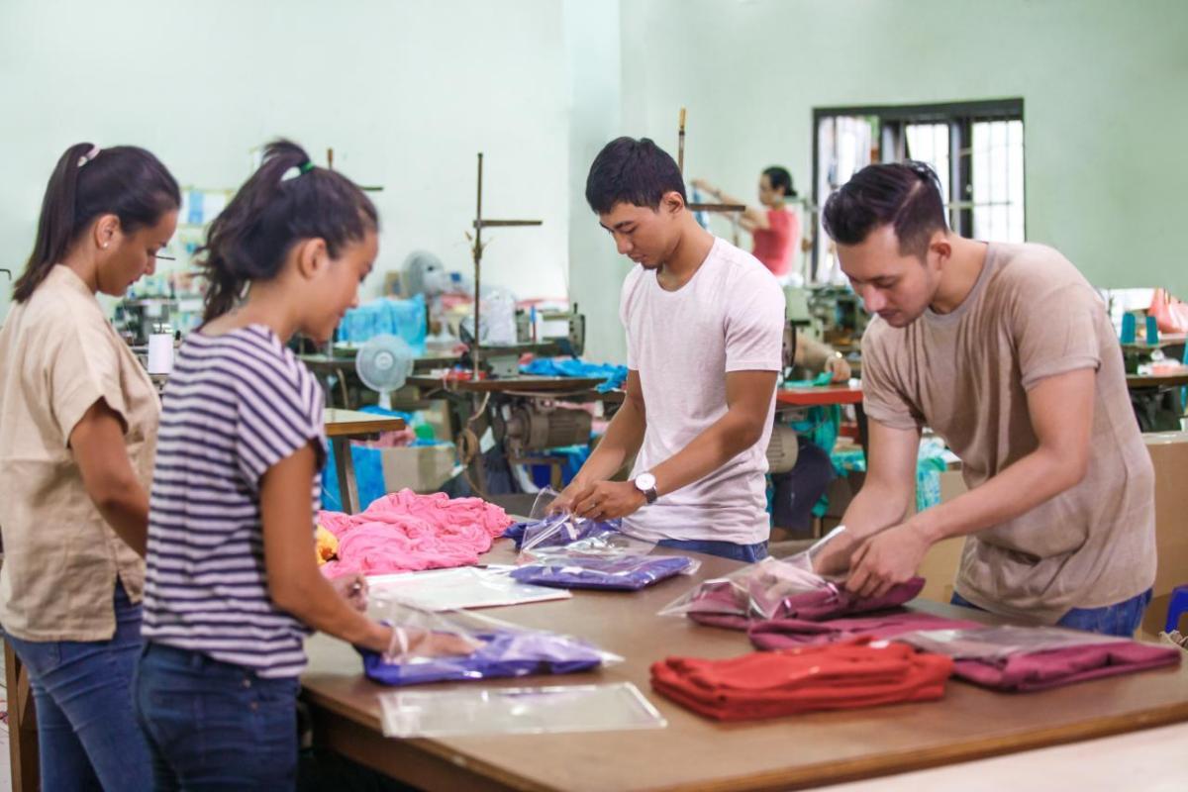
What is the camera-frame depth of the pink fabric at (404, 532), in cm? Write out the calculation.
Opposite edges: (336, 538), (512, 521)
Actual size across the line of sight ≈ 33.8 cm
Apparent size = sqrt((512 - 336)^2 + (538 - 521)^2) = 177 px
Focal length ≈ 1380 px
Depth = focal length * actual size / apparent size = 1380 * 33.8 / 177 = 263.5 cm
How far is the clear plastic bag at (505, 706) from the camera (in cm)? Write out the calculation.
Opposite edges: (380, 715), (656, 706)
Actual size across the line of sight ≈ 31.6 cm
Apparent size = sqrt((656 - 380)^2 + (715 - 706)^2) = 276 px
Depth = focal length * actual size / apparent size = 1380 * 31.6 / 276 = 158.0 cm
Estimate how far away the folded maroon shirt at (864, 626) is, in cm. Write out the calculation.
Opposite edges: (750, 641), (973, 620)
Actual size across the line of sight ≈ 30.2 cm
Apparent size = sqrt((973 - 750)^2 + (641 - 620)^2) = 224 px
Depth = focal length * actual size / apparent size = 1380 * 30.2 / 224 = 186.1 cm
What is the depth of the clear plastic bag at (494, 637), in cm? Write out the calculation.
Opposite edges: (367, 610), (620, 657)
Actual size across the line of sight ≈ 32.3 cm
Apparent size = sqrt((620 - 367)^2 + (657 - 610)^2) = 257 px
Depth = focal length * actual size / apparent size = 1380 * 32.3 / 257 = 173.4 cm
